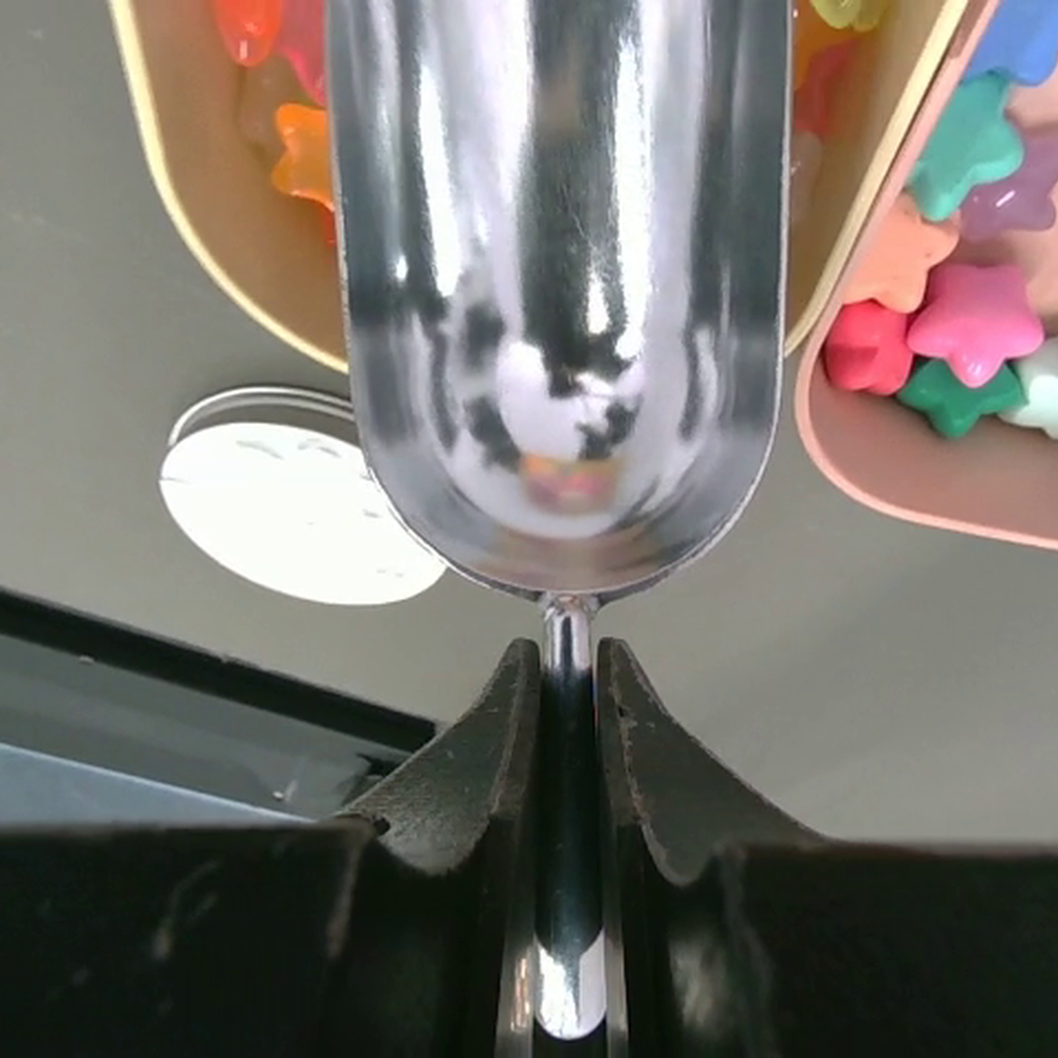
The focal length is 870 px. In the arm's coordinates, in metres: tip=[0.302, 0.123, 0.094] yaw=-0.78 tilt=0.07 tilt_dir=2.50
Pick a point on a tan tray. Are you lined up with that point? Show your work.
Tan tray: pixel (223, 243)
Going straight down, the gripper lands at: (606, 348)
Gap right in the image ≈ -0.061 m
Gap up in the image ≈ 0.051 m
Image right, in the arm's axes = (cos(yaw), sin(yaw)) = (cos(-0.78), sin(-0.78)) = (0.711, -0.703)
Image up, in the arm's axes = (-sin(yaw), cos(yaw)) = (0.703, 0.711)
Move = gap right × image right + gap up × image up = -0.061 × (0.711, -0.703) + 0.051 × (0.703, 0.711) = (-0.008, 0.079) m
Goal = tip + move = (0.302, 0.123) + (-0.008, 0.079) = (0.294, 0.202) m
Distance to move = √((-0.008)² + 0.079²) = 0.079 m
Lined up (within 0.02 m)? 0.079 ≥ 0.02, so no
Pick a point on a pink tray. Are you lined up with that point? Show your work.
Pink tray: pixel (1041, 474)
Going straight down, the gripper lands at: (606, 348)
Gap right in the image ≈ 0.093 m
Gap up in the image ≈ 0.000 m
Image right, in the arm's axes = (cos(yaw), sin(yaw)) = (cos(-0.78), sin(-0.78)) = (0.711, -0.703)
Image up, in the arm's axes = (-sin(yaw), cos(yaw)) = (0.703, 0.711)
Move = gap right × image right + gap up × image up = 0.093 × (0.711, -0.703) + 0.000 × (0.703, 0.711) = (0.066, -0.065) m
Goal = tip + move = (0.302, 0.123) + (0.066, -0.065) = (0.368, 0.058) m
Distance to move = √(0.066² + (-0.065)²) = 0.093 m
Lined up (within 0.02 m)? 0.093 ≥ 0.02, so no
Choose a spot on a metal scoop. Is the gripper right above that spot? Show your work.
Metal scoop: pixel (556, 287)
Going straight down, the gripper lands at: (606, 348)
Gap right in the image ≈ -0.002 m
Gap up in the image ≈ 0.072 m
Image right, in the arm's axes = (cos(yaw), sin(yaw)) = (cos(-0.78), sin(-0.78)) = (0.711, -0.703)
Image up, in the arm's axes = (-sin(yaw), cos(yaw)) = (0.703, 0.711)
Move = gap right × image right + gap up × image up = -0.002 × (0.711, -0.703) + 0.072 × (0.703, 0.711) = (0.049, 0.053) m
Goal = tip + move = (0.302, 0.123) + (0.049, 0.053) = (0.351, 0.176) m
Distance to move = √(0.049² + 0.053²) = 0.072 m
Lined up (within 0.02 m)? 0.072 ≥ 0.02, so no
